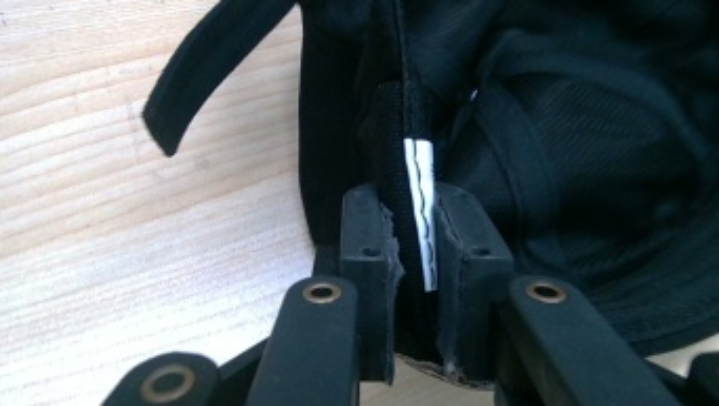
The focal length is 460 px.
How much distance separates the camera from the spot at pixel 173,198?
0.159 meters
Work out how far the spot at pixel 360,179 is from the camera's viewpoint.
0.122 meters
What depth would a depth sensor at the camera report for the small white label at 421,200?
0.090 meters
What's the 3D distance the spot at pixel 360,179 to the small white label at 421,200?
0.034 meters
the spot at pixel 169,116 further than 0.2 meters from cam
no
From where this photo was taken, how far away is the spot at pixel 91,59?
0.185 meters
